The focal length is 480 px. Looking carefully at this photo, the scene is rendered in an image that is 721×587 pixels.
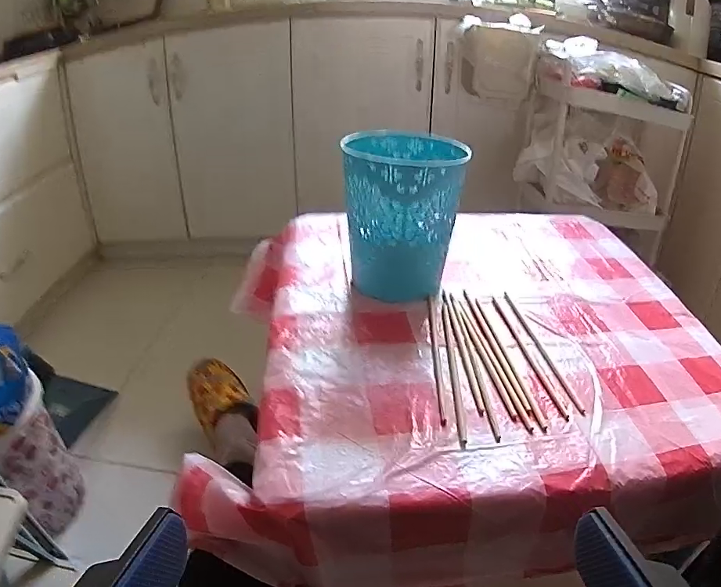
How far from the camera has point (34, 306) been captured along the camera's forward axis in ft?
4.10

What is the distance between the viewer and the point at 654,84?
0.88m

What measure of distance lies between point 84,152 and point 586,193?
152.7 centimetres

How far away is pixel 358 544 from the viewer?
0.30 m

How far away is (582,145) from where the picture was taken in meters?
1.02

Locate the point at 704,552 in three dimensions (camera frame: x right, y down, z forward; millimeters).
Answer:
(295, 205, 287)

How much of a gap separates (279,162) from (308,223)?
2.468ft

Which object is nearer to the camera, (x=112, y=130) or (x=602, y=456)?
(x=602, y=456)

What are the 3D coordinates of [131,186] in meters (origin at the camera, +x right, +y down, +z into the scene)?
(-0.755, -0.382, 1.459)

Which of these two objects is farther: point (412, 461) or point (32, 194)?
point (32, 194)

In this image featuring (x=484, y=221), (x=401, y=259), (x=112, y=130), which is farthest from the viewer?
(x=112, y=130)

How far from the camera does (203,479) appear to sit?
33.9 cm

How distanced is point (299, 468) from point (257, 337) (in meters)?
0.92

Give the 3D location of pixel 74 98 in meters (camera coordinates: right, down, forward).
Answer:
(-0.928, -0.682, 1.295)

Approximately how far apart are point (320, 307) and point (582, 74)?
84.8 cm

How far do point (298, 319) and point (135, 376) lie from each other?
79.2 cm

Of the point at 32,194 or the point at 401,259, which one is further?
the point at 32,194

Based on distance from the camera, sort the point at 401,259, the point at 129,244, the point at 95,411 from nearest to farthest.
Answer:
the point at 401,259 < the point at 95,411 < the point at 129,244

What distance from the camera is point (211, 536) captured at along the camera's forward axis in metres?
0.32

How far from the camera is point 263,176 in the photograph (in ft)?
4.64

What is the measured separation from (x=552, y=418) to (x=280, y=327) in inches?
10.75

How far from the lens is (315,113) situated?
1.30m

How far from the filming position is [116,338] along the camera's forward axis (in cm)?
122.4
